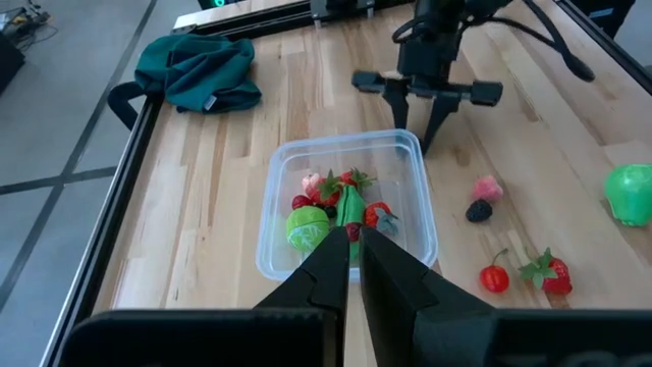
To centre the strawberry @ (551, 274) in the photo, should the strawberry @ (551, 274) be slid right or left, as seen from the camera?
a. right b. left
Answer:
b
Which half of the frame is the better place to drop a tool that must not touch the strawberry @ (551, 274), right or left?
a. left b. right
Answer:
a
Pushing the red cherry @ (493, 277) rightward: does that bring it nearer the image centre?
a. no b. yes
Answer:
a
